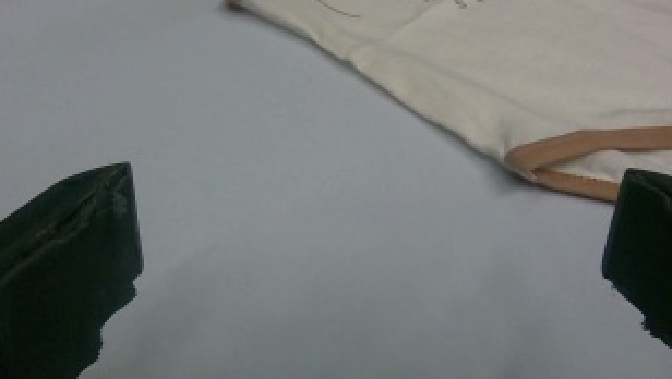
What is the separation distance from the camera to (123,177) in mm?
80

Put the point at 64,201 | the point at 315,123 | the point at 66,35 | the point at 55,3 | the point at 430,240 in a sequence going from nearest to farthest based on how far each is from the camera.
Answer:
1. the point at 64,201
2. the point at 430,240
3. the point at 315,123
4. the point at 66,35
5. the point at 55,3

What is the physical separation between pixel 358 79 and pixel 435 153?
0.194ft

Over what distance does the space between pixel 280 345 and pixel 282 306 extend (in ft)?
0.041

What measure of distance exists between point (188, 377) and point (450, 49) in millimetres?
193

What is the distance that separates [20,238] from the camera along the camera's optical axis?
6.2 cm

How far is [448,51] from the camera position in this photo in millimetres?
240

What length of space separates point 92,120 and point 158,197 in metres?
0.061

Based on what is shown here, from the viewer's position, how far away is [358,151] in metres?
0.193

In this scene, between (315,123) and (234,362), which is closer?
(234,362)

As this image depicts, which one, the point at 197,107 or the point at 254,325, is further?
the point at 197,107

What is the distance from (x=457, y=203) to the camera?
17.5 cm

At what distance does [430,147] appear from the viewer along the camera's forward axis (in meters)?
0.195

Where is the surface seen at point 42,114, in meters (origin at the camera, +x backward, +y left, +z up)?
(-0.211, 0.134, 0.034)

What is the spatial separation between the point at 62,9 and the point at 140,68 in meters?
0.092

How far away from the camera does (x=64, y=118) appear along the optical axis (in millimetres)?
208

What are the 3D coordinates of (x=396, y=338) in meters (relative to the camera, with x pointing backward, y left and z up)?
(-0.141, -0.017, -0.044)

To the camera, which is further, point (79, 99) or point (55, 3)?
point (55, 3)

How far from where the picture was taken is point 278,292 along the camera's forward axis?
0.151 meters

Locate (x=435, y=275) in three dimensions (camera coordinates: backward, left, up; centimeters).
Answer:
(-15.5, -3.2, -2.8)

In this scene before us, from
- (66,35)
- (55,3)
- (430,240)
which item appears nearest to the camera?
(430,240)

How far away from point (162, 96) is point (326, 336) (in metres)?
0.140

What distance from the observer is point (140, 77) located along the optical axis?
0.229 m
